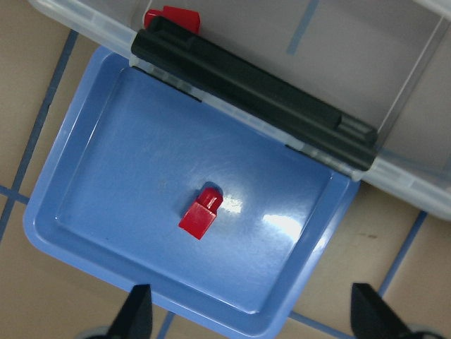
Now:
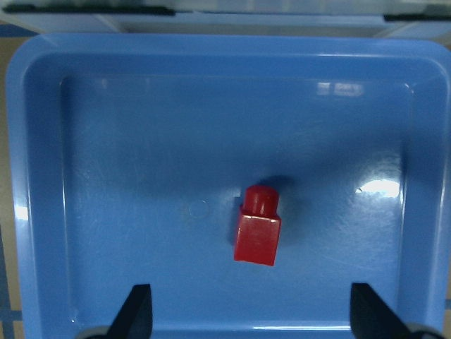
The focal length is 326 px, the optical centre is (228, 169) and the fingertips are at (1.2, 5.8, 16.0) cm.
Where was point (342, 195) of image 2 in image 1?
[262, 219]
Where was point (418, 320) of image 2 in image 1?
[270, 317]
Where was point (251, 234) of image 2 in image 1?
[195, 215]
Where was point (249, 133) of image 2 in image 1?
[224, 156]
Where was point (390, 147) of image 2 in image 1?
[304, 204]
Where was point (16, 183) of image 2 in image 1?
[68, 114]
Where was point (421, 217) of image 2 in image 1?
[300, 254]
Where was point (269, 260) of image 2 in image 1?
[198, 237]
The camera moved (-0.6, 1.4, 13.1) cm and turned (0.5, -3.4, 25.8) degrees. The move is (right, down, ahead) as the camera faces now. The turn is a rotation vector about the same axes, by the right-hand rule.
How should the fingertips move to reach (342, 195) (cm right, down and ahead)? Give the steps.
In image 1: (262, 219)
Lens distortion: small
Corrected for the turn = (262, 219) rotated by (-0.5, 3.4, -25.8) degrees = (300, 198)
Disparity in x = 300 − 342 = -42 px
Pixels from centre = 300 − 228 = 72 px
Depth = (focal length × move right − pixels from centre × move ahead) / disparity = (326 × (-0.6) − 72 × 13.1) / (-42) = (-195.6 − 943.2) / (-42) = -1138.8 / (-42) = 27.1 cm
Right of the camera = (x − centre x) × depth / focal length = (342 − 228) × 27.1 / 326 = 9.5 cm
Down from the camera = (y − centre y) × depth / focal length = (195 − 169) × 27.1 / 326 = 2.2 cm
Offset = (right, down, depth) − fingertips = (9.5, 2.2, 27.1) − (1.2, 5.8, 16.0) = (8.3, -3.6, 11.1) cm
Between the fingers? no
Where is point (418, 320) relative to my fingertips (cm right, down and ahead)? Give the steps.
In image 1: (270, 317)
Lens distortion: small
Corrected for the turn = (270, 317) rotated by (-0.5, 3.4, -25.8) degrees = (352, 285)
Disparity in x = 352 − 418 = -66 px
Pixels from centre = 352 − 228 = 124 px
Depth = (focal length × move right − pixels from centre × move ahead) / disparity = (326 × (-0.6) − 124 × 13.1) / (-66) = (-195.6 − 1624.4) / (-66) = -1820 / (-66) = 27.6 cm
Right of the camera = (x − centre x) × depth / focal length = (418 − 228) × 27.6 / 326 = 16.1 cm
Down from the camera = (y − centre y) × depth / focal length = (320 − 169) × 27.6 / 326 = 12.8 cm
Offset = (right, down, depth) − fingertips = (16.1, 12.8, 27.6) − (1.2, 5.8, 16.0) = (14.9, 7.0, 11.6) cm
Between the fingers? no
